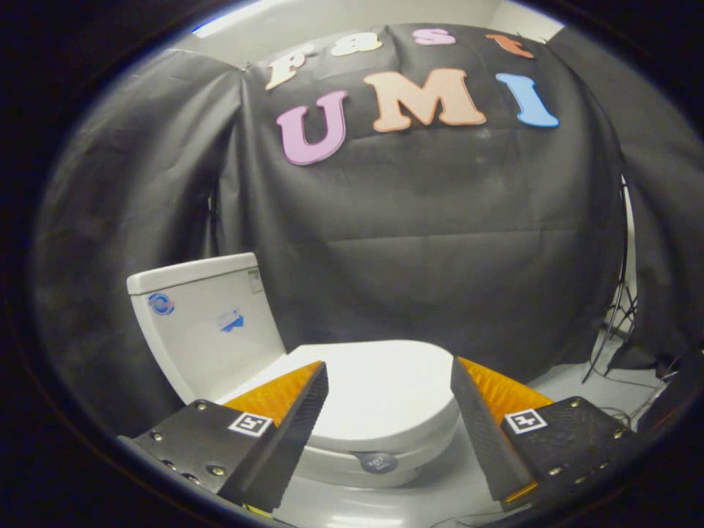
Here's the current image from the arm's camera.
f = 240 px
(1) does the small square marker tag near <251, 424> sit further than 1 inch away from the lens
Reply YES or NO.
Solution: YES
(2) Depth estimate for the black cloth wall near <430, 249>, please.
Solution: 26.4 inches
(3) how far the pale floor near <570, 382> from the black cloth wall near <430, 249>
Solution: 30.2 inches
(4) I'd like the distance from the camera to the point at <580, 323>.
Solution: 20.0 inches
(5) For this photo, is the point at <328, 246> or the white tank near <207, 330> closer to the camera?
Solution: The white tank near <207, 330>
